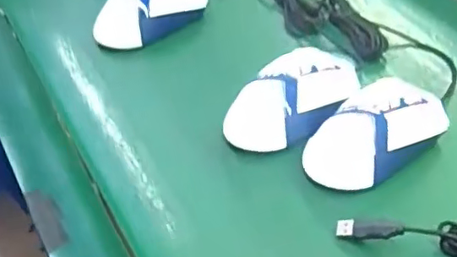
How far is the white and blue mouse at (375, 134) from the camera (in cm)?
45.3
